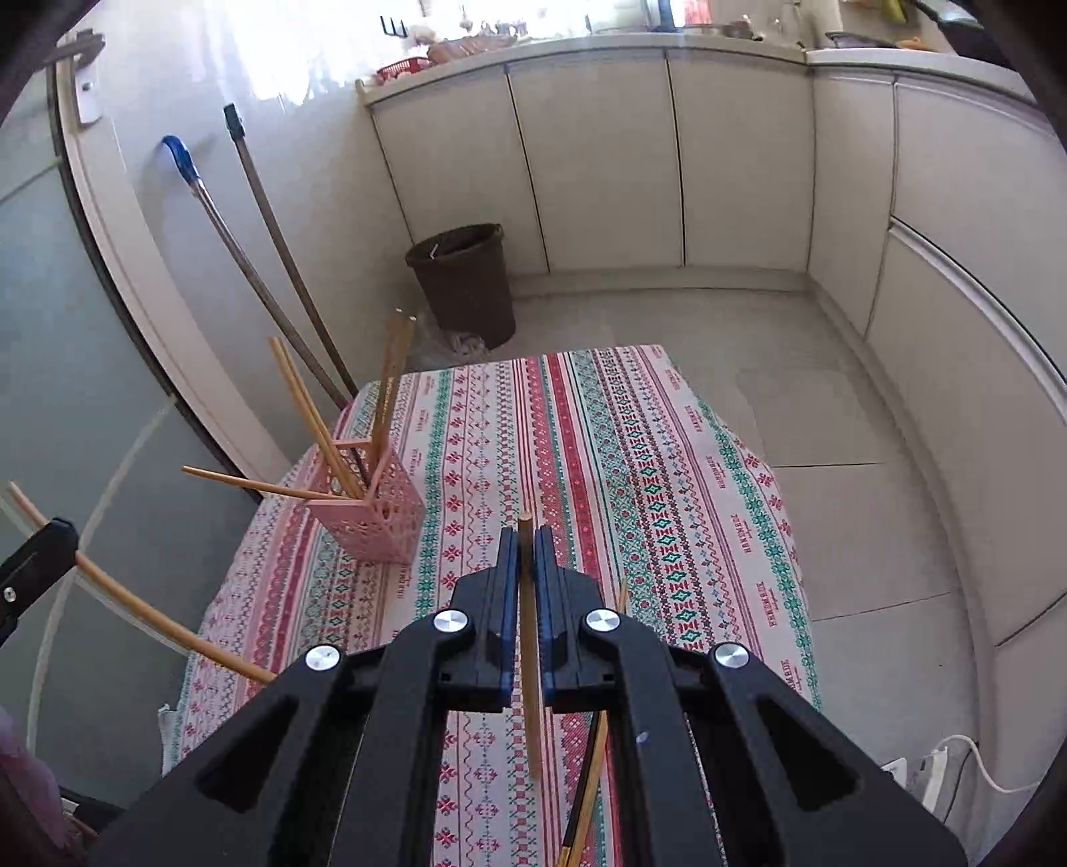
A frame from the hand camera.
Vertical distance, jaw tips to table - 20.5 cm
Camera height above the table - 32.2 cm
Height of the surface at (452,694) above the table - 25.1 cm
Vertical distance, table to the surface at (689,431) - 0.0 cm
